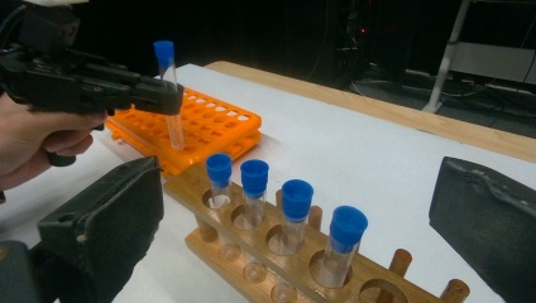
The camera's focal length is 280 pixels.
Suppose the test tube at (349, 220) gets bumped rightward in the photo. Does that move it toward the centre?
no
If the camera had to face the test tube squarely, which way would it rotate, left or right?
right
